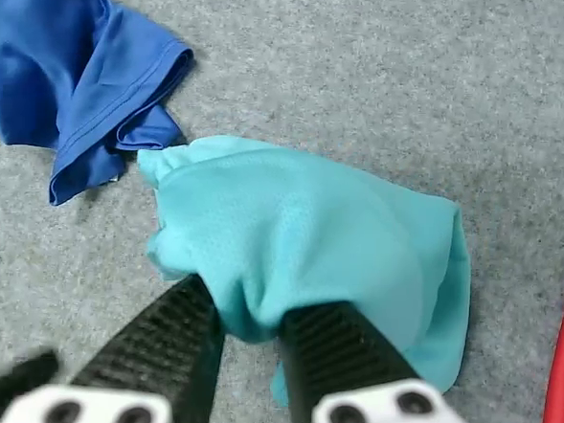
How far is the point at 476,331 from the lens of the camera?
10.79 inches

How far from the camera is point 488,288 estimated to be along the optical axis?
10.81 inches

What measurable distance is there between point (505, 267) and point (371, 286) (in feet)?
0.612

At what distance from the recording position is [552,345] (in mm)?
262

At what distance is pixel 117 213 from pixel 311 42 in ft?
0.670

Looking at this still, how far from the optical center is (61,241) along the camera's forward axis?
36.2cm

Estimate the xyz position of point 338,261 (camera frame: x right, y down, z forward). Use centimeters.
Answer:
(1.6, 1.4, 12.5)

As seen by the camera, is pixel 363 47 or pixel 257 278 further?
pixel 363 47

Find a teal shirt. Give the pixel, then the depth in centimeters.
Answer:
[307,227], 12.4 centimeters

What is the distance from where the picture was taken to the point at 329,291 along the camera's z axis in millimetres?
118

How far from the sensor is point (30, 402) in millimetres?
75

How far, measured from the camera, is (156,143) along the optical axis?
328mm

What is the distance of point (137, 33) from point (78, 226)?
16.3cm

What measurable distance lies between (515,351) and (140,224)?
276mm

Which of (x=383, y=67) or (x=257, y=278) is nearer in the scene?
(x=257, y=278)

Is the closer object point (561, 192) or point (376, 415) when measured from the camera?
point (376, 415)

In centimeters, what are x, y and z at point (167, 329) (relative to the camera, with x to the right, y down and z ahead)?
(-2.6, 2.7, 10.0)

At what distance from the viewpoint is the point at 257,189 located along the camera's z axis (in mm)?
131
